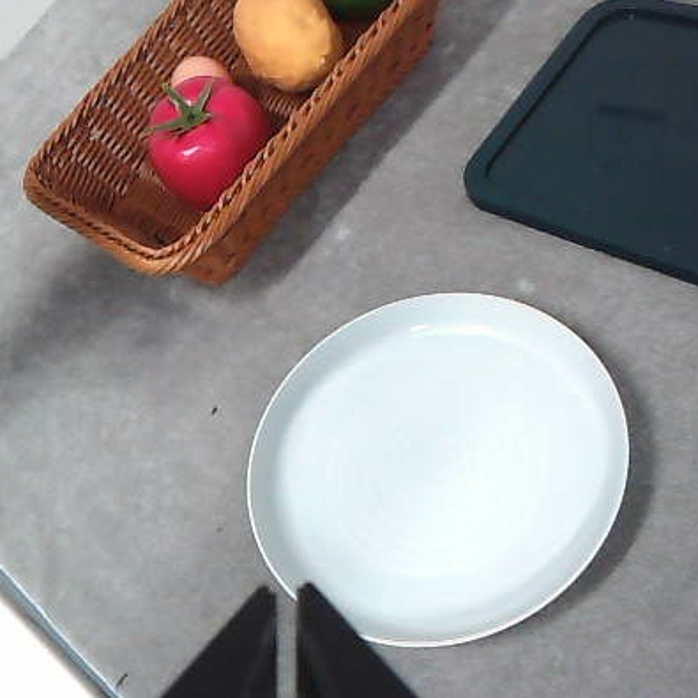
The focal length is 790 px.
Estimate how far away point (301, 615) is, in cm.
10.9
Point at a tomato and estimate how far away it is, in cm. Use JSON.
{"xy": [207, 122], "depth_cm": 48.6}
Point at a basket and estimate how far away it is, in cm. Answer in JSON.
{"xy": [89, 175], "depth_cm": 58.6}
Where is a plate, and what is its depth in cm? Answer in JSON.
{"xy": [439, 458], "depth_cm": 39.9}
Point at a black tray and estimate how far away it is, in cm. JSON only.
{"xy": [667, 144], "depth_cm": 42.6}
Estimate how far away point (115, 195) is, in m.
0.600
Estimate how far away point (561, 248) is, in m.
0.429
